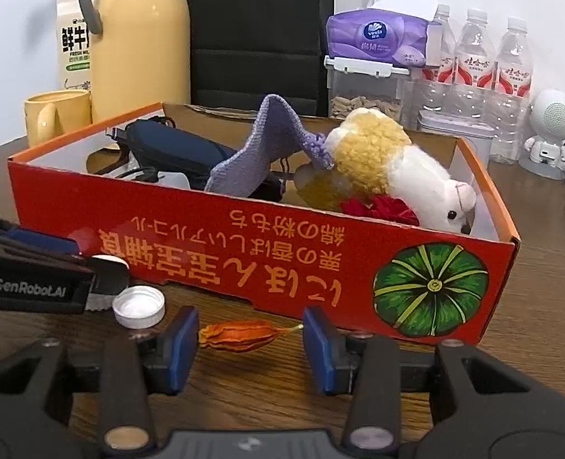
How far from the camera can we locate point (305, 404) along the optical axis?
17.8cm

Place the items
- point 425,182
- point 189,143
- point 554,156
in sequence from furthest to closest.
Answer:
point 554,156 > point 189,143 > point 425,182

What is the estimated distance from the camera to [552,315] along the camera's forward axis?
0.790 ft

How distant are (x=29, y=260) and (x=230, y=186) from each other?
0.13 m

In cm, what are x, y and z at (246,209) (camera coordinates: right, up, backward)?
(-1.8, 1.0, -20.7)

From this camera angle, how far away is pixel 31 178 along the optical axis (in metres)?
0.24

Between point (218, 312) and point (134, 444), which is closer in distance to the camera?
point (134, 444)

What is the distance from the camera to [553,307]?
9.87 inches

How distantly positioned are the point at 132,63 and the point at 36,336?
375mm

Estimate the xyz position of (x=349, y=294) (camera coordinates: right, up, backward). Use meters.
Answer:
(0.035, -0.034, -0.215)

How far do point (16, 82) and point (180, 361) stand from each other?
3.361ft

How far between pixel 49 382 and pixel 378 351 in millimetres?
71

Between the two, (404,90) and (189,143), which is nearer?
(189,143)

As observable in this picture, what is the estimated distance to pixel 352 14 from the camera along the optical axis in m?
0.49

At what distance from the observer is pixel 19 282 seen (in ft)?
0.40

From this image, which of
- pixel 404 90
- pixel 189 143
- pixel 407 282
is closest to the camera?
pixel 407 282

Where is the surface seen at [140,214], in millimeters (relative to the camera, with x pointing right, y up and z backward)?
(-81, 9, -228)

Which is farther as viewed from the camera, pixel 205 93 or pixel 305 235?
pixel 205 93

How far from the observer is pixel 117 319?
218 mm

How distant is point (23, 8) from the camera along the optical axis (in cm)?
72.9

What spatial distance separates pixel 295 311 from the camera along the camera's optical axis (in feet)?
0.75

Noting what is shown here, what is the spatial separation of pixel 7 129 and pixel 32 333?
946 mm

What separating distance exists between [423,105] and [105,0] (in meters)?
0.46
